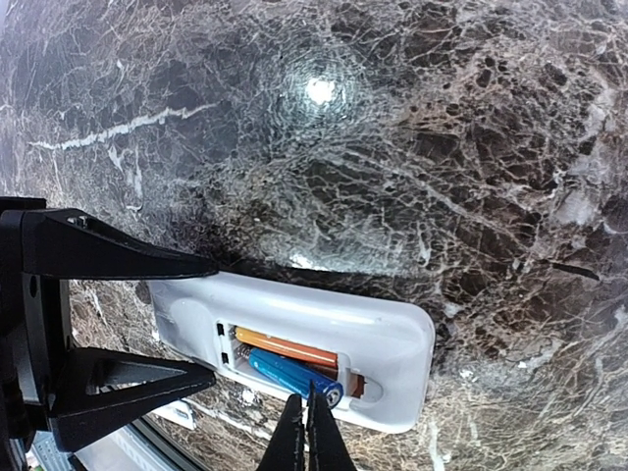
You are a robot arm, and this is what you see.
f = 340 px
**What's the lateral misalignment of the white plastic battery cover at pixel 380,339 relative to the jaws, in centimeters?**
2.2 centimeters to the right

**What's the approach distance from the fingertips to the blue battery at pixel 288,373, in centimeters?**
1.7 centimeters

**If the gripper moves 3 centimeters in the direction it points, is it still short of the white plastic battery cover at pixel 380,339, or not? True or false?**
false

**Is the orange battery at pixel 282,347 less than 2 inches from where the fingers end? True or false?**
true

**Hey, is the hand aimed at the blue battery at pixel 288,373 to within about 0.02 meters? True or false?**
true

